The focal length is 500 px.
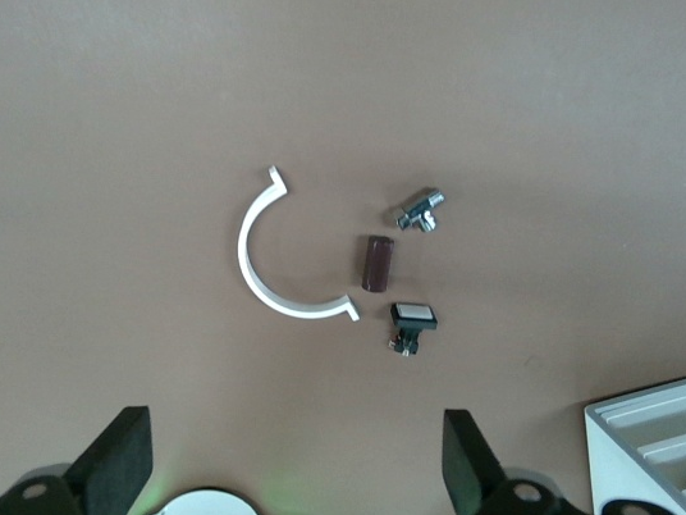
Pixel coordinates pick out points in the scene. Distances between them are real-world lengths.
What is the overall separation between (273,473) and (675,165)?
635 millimetres

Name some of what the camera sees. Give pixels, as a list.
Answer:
- white half-ring (243, 251)

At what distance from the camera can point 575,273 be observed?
2.040 ft

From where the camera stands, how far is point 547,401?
682 millimetres

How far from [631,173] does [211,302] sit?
20.31 inches

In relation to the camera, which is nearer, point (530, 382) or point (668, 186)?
point (668, 186)

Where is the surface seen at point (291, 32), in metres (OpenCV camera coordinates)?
(-0.053, -0.228, 0.496)

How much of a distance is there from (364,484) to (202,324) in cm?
32.5

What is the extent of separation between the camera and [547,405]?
26.91 inches

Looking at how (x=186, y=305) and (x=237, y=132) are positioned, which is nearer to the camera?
(x=237, y=132)

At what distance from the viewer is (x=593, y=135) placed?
1.857 feet

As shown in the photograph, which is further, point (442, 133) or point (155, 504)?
point (155, 504)

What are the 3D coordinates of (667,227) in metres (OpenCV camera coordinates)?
(0.397, -0.037, 0.615)

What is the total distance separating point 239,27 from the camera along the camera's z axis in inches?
19.25

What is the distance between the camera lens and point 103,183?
0.525m

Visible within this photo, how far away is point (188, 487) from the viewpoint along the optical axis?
0.666 metres

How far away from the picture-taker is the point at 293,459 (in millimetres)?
669

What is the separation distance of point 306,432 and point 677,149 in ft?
1.868
